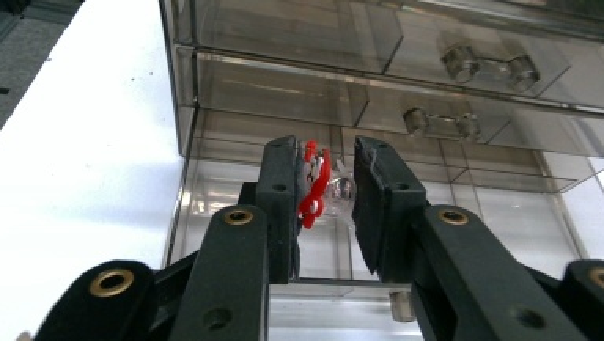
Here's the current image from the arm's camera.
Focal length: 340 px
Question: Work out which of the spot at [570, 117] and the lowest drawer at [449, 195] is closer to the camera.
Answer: spot at [570, 117]

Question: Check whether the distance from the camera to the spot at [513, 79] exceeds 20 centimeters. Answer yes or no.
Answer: No.

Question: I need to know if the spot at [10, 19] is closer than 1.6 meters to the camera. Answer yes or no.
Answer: Yes.

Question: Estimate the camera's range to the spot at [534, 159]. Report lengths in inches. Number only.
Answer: 9

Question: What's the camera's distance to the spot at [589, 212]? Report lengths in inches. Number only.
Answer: 8

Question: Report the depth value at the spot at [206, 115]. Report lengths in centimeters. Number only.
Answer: 19

